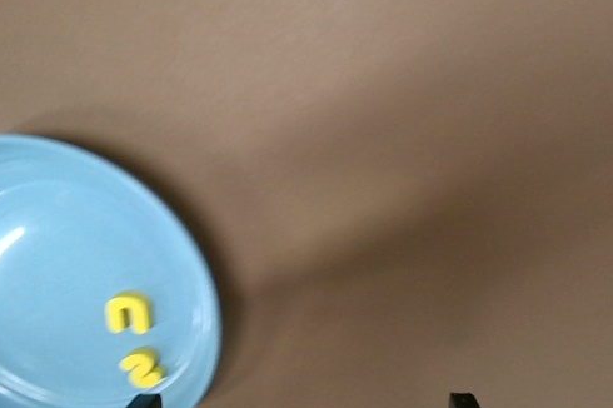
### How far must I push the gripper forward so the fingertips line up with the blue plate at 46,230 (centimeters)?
11.4

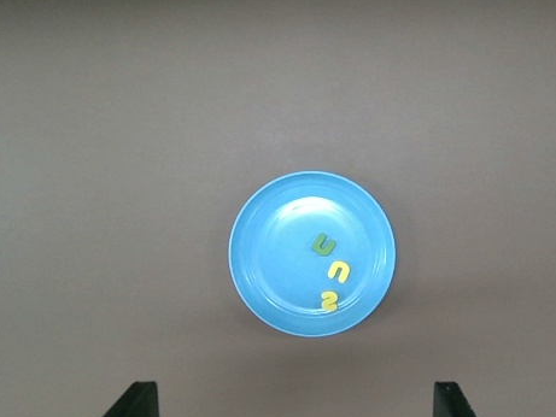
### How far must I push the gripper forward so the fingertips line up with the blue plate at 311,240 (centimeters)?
41.1

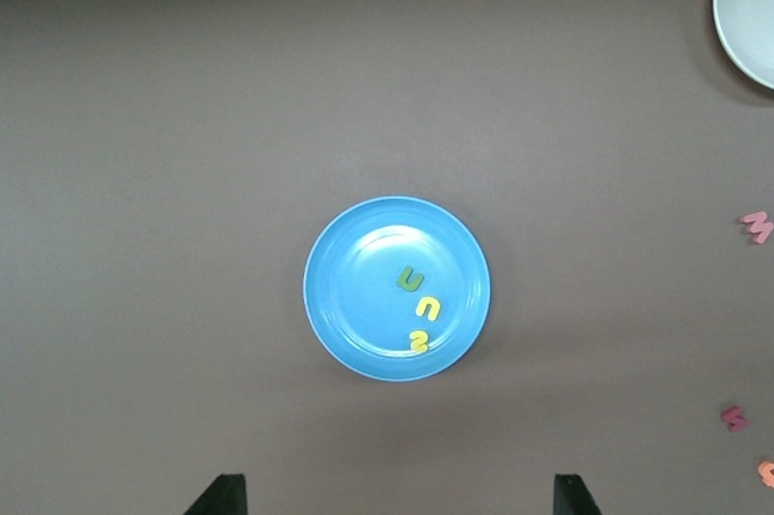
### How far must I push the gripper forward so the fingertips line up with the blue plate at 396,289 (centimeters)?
41.2

